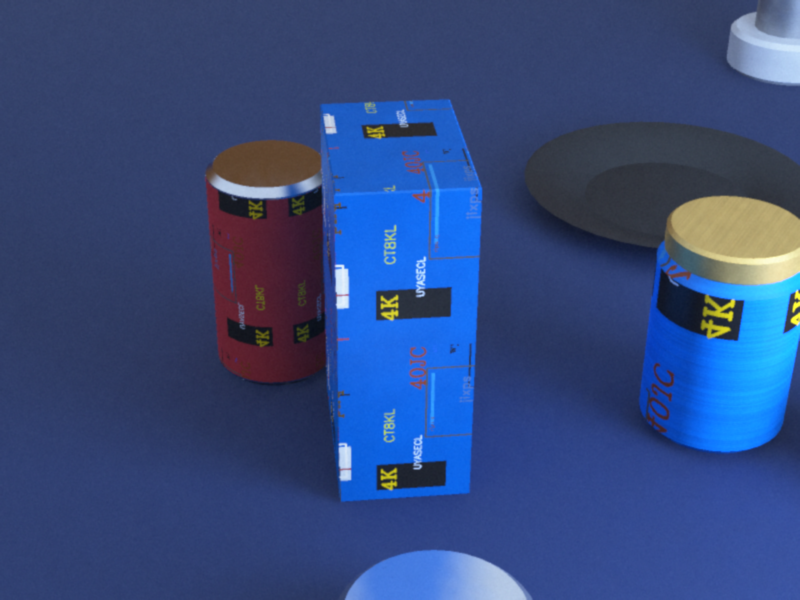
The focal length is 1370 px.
(1) camera to the jar seen at [723, 324] distance pls
Tell me briefly.
Solution: It's about 66cm away.
(2) distance from the jar seen at [723, 324] to the box seen at [399, 296]? Tell me briefly.
Solution: I'd say 16cm.
(3) Can you tell how far the plate seen at [653, 176] is from the camera? Tell me briefly.
Solution: 98cm from the camera.
(4) Looking at this photo, what's the depth of the spot at pixel [528, 69]? Tell me briefly.
Solution: It's 116cm away.
(5) Distance from the spot at pixel [290, 371] to the plate seen at [653, 176]? Tell me briefly.
Solution: I get 36cm.
(6) What depth would a depth sensor at the camera report for the spot at pixel [290, 371]? Tell me briefly.
Solution: That's 75cm.
